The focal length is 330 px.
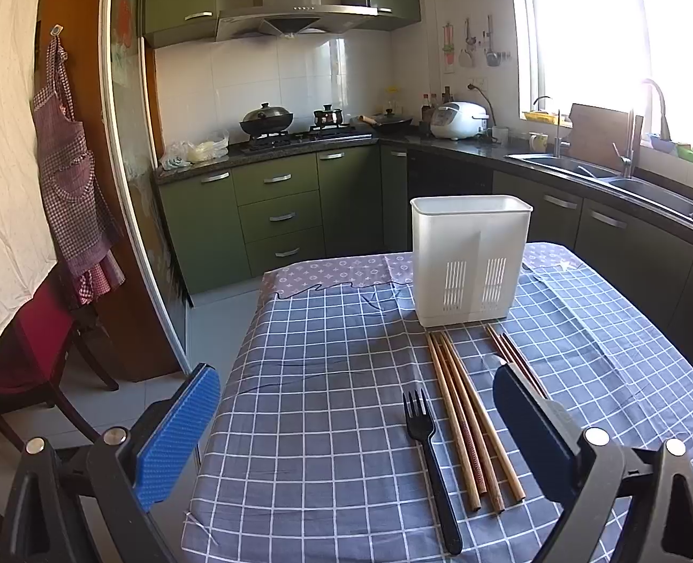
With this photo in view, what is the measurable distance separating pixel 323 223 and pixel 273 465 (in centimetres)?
174.9

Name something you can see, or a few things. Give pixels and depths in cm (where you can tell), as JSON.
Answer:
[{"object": "black plastic fork", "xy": [434, 466], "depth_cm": 24.8}, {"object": "red chair", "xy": [38, 348]}, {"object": "table", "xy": [316, 364], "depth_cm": 38.1}, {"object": "white slotted utensil holder", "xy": [471, 260], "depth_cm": 36.9}]

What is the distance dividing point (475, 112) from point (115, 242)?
1817 millimetres

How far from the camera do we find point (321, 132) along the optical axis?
6.266 ft

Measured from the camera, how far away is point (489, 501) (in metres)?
0.209

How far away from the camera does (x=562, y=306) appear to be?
0.415m

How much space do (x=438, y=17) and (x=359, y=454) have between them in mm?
2397

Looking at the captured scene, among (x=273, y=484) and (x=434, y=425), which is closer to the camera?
(x=273, y=484)

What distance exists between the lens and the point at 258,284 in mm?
1943

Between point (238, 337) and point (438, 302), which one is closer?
point (438, 302)

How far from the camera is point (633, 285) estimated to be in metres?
0.681

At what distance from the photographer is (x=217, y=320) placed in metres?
1.710

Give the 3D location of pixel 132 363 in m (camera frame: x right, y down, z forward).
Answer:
(-0.980, 0.378, 1.243)

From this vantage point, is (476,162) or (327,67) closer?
(476,162)

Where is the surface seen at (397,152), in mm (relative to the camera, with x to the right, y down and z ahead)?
(276, -698, 1679)

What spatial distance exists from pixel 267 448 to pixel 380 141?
5.943ft

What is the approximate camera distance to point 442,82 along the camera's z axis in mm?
1818

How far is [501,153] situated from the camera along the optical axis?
1183mm
